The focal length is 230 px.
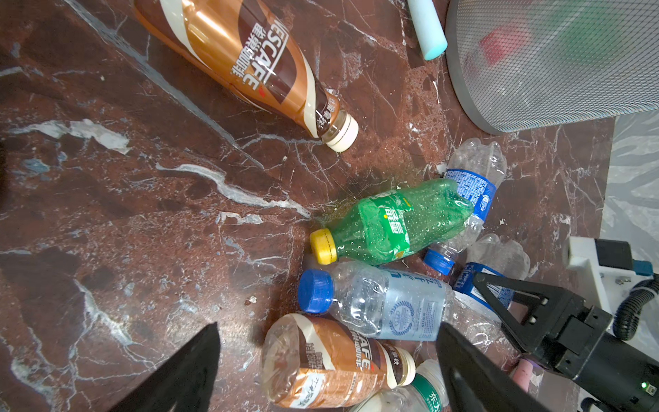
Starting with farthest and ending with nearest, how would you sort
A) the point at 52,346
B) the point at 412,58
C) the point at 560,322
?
the point at 412,58 → the point at 560,322 → the point at 52,346

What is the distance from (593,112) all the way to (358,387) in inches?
13.90

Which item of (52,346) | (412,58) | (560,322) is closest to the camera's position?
(52,346)

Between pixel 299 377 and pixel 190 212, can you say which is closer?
pixel 299 377

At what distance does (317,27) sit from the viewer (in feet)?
0.737

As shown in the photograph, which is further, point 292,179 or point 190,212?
point 292,179

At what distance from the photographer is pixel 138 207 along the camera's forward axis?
0.165 meters

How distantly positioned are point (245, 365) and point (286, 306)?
0.055 meters

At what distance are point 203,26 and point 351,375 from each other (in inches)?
9.37

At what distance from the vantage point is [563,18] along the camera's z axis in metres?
0.214

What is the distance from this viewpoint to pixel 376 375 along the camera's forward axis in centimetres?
19.9

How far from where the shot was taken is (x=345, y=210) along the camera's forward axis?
0.242m

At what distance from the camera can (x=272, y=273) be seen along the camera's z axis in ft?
0.685

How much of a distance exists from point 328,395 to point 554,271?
52.2 centimetres

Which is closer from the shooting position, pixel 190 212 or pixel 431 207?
pixel 190 212

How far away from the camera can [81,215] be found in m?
0.152

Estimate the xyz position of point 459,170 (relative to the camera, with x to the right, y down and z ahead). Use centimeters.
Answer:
(15.5, -4.0, 28.0)

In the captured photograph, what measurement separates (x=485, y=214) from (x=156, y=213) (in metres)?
0.326

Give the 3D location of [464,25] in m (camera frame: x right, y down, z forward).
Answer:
(0.164, -0.206, 0.284)

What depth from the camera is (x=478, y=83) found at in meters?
0.290

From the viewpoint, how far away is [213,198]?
0.187 m

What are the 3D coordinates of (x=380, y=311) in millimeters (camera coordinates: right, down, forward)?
(43, 83, 196)

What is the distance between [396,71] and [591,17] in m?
0.162
